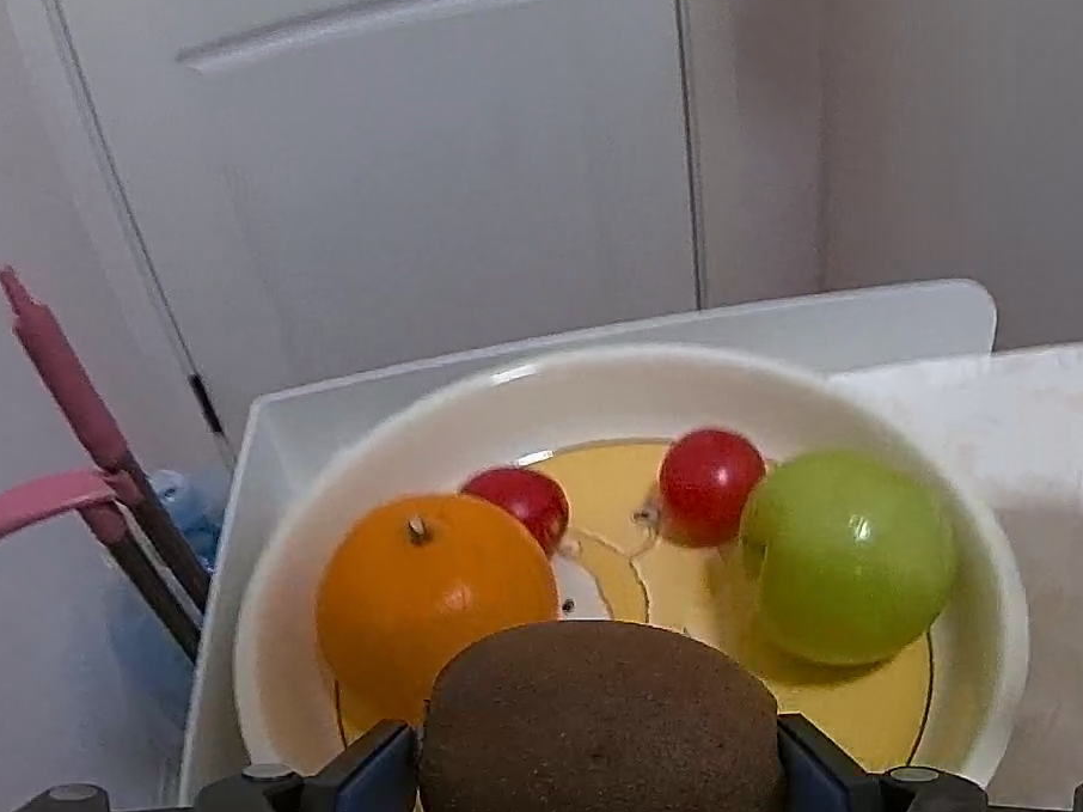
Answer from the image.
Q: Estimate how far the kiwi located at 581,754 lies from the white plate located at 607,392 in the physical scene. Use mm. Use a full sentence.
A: Between the white plate located at 607,392 and the kiwi located at 581,754, the distance is 182 mm.
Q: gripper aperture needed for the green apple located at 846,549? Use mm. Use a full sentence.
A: The width across the green apple located at 846,549 works out to 53 mm.
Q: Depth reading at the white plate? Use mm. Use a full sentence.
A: Along the camera's viewing axis, the white plate is 289 mm out.
